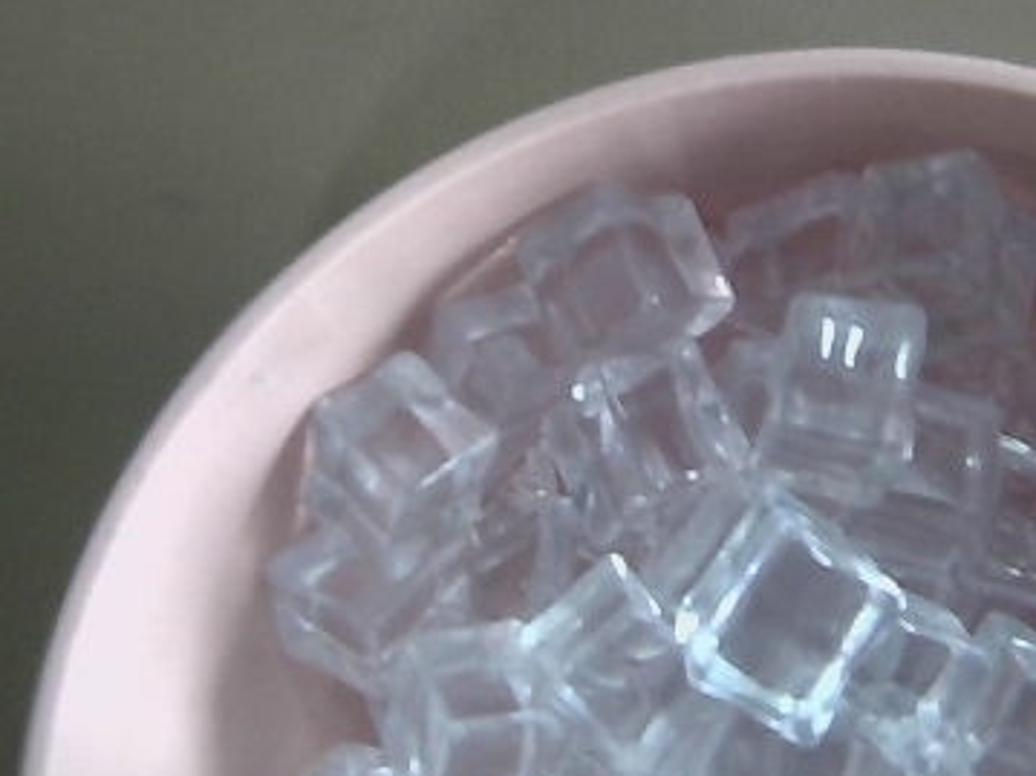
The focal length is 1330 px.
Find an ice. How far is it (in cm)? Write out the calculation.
Location: (774, 624)
Endpoints: (706, 571), (855, 659)
Apparent size = √((855 - 706)² + (659 - 571)²) = 173 px
Real size ≈ 2.3 cm
Distance from the camera = focal length · real size / apparent size = 1330 · 2.3 / 173 = 17.7 cm
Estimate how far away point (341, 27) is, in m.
0.261
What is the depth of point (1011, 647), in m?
0.196
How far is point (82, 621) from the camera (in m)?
0.158
